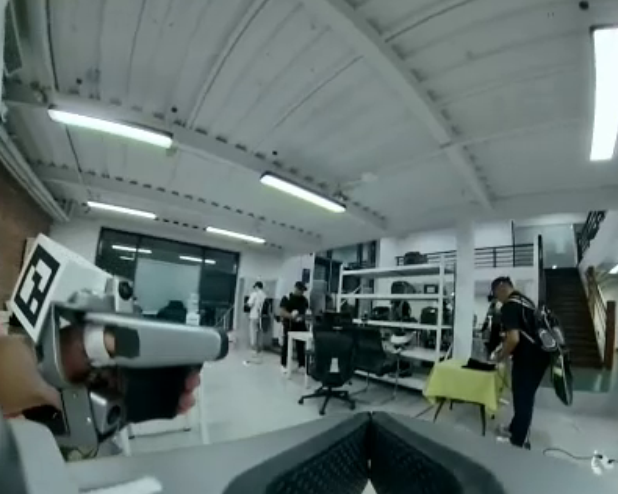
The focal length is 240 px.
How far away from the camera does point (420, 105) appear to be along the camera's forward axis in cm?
166.4

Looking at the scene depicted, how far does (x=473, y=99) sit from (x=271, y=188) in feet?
10.012

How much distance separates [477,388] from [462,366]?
1.039 feet

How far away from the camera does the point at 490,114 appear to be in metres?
1.687

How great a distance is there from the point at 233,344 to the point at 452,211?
613.0 cm

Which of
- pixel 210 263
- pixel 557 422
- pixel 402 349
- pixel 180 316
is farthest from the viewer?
pixel 210 263

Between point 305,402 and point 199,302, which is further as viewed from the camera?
point 199,302

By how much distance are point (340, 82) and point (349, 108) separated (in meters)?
0.308

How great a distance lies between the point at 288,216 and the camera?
504.0cm

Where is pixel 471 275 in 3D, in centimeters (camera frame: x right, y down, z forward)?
(239.2, 34.8, 295.9)

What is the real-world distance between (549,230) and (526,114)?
7.685 m

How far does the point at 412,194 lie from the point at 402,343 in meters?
2.290

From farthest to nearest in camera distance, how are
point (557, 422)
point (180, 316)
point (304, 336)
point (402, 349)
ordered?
point (180, 316)
point (304, 336)
point (402, 349)
point (557, 422)

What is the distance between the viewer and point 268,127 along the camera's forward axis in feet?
8.452

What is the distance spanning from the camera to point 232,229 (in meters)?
5.418

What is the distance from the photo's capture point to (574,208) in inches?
76.72

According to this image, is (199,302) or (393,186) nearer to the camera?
(393,186)

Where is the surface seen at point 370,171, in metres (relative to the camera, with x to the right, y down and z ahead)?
(0.756, -1.013, 3.054)

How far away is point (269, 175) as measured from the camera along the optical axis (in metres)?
2.856

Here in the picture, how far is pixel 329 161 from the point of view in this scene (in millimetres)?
3030

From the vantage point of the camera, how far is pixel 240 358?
493.9 cm

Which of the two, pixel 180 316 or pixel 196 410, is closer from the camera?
pixel 196 410

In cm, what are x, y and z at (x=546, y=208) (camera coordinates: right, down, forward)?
(315.5, -73.7, 227.1)
